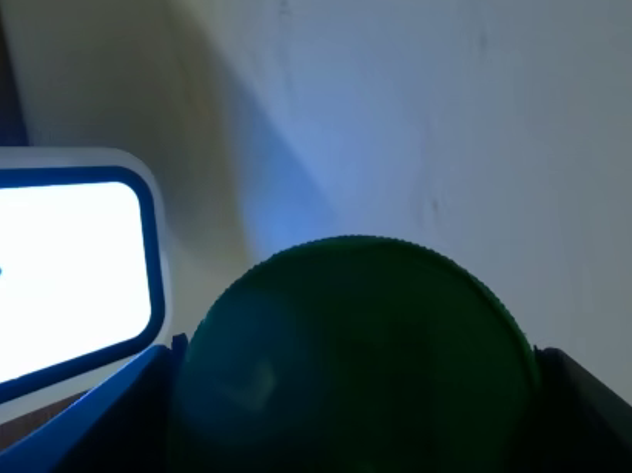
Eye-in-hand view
[request] Relative to the claw's center line in the wrist camera, how far up or down is the jar @ column 352, row 358?
[reply] up 16 mm
[request] would 100 mm of forward travel leave the gripper short of the scanner @ column 20, row 281
[reply] no
[request] Is the scanner @ column 20, row 281 on the gripper's right or left side?
[reply] left
